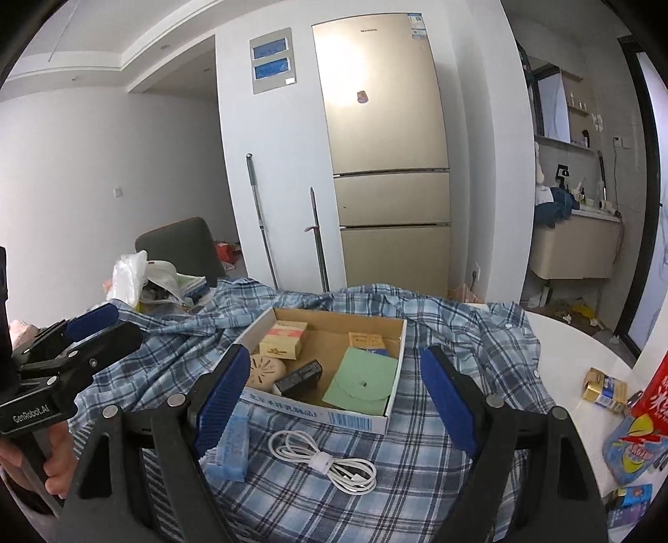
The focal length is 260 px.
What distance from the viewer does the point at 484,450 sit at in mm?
50

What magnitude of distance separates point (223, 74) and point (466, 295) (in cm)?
237.4

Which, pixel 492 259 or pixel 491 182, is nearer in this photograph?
pixel 491 182

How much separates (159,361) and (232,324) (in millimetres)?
171

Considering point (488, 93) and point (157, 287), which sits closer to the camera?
point (157, 287)

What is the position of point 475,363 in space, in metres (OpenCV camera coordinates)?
(0.199, 0.119, 0.307)

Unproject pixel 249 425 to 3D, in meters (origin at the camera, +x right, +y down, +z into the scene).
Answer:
(-0.105, 0.184, 0.273)

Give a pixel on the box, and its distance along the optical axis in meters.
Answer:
(355, 418), 0.247 meters

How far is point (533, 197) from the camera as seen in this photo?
960 millimetres

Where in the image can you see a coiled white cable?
(326, 462)

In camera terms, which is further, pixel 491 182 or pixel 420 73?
pixel 491 182

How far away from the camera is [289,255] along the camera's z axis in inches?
75.52

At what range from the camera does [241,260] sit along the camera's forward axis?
3.24 meters

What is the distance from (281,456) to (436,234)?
3.642 ft

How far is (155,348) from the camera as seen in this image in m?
0.40

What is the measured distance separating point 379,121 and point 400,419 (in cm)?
109.7

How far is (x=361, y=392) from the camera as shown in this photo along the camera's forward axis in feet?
0.91

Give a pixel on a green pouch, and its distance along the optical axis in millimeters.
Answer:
(363, 382), 291 millimeters

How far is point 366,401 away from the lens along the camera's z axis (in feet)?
0.88

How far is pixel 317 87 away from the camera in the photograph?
1.33 meters
